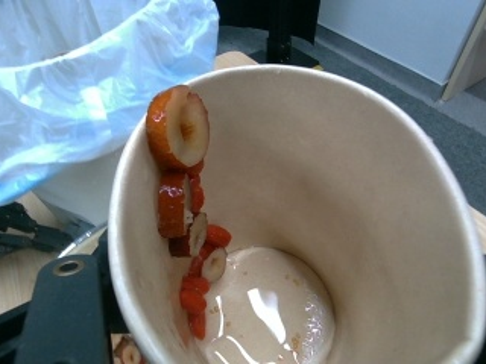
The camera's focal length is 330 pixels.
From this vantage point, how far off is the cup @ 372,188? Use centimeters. 9.5
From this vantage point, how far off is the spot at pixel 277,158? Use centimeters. 12.3
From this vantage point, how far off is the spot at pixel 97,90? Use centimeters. 22.1
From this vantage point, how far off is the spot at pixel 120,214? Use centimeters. 6.5
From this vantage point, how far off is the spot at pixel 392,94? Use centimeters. 151.0
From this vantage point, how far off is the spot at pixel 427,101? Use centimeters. 146.7
